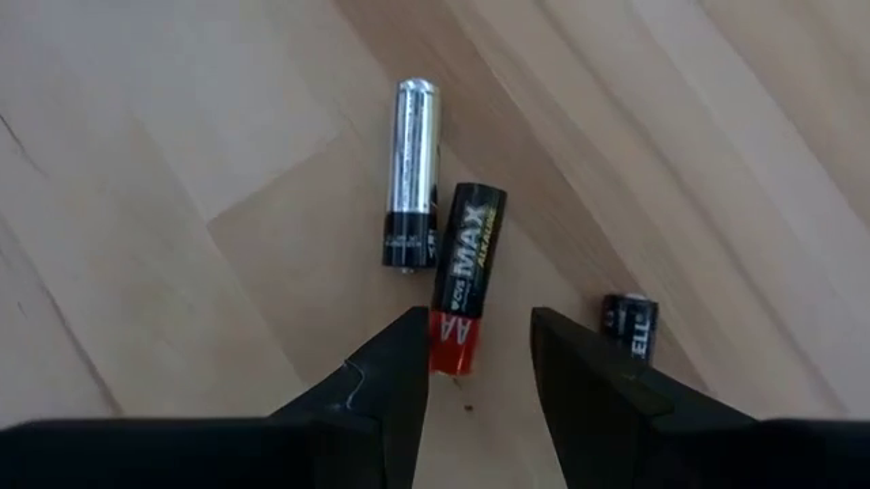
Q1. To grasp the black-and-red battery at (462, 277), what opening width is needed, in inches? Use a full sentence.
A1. The black-and-red battery at (462, 277) measures 0.5 inches across.

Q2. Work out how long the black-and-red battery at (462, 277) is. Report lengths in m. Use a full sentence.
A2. Judging from the image, the black-and-red battery at (462, 277) is about 0.050 metres long.

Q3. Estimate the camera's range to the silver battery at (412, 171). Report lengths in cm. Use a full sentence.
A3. The silver battery at (412, 171) has a depth from the camera of 11.6 centimetres.

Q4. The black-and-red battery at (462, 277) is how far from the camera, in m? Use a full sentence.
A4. From where the picture was taken, the black-and-red battery at (462, 277) is about 0.114 metres away.

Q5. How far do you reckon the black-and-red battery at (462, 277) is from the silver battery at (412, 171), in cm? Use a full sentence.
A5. The black-and-red battery at (462, 277) and the silver battery at (412, 171) are 3.1 centimetres apart.

